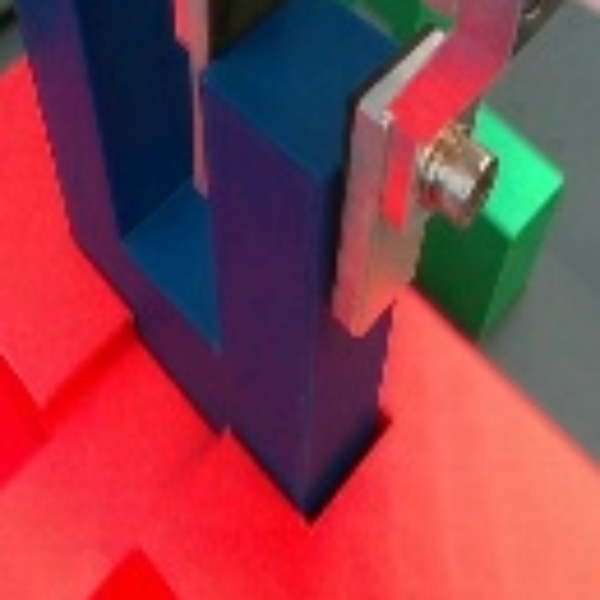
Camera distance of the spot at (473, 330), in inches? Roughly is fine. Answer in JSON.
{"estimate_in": 11}
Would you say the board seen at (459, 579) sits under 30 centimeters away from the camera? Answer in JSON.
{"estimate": true}
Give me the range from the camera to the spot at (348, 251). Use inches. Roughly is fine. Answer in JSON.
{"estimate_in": 5}
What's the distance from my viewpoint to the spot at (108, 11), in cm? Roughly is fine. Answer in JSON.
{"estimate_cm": 17}
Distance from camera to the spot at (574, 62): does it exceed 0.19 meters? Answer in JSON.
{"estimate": true}
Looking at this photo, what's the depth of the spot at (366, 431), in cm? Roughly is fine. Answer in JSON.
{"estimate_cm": 20}
